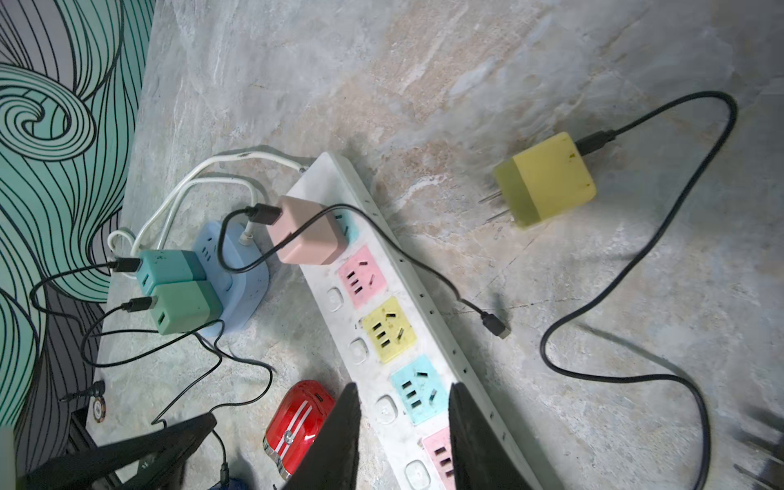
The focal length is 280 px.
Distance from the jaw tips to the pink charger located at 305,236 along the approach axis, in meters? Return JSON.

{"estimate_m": 0.099}

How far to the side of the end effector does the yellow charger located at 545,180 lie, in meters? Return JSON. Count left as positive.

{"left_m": -0.084}

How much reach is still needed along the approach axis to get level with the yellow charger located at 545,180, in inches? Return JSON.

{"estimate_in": 3.8}

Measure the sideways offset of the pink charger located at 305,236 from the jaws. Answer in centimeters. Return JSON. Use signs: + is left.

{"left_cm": 6.2}

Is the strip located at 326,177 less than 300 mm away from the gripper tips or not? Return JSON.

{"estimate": true}

